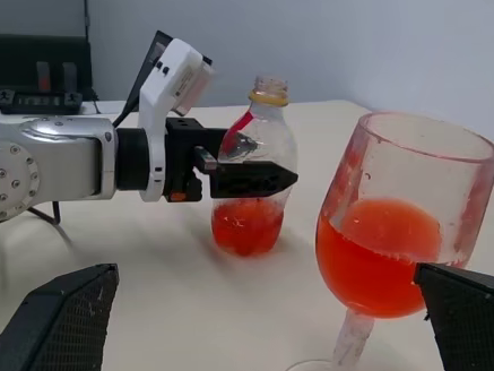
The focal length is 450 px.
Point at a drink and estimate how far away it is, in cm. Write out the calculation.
Position in the image: (366, 261)
Edge pixels: (318, 257), (436, 257)
Size in pixels = 436 − 318 = 118 px
Physical size ≈ 5.3 cm
Depth = focal length × physical size ÷ size in pixels = 450 × 5.3 ÷ 118 = 20.2 cm
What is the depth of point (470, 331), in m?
0.082
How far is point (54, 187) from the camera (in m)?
0.314
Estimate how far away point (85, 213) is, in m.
0.424
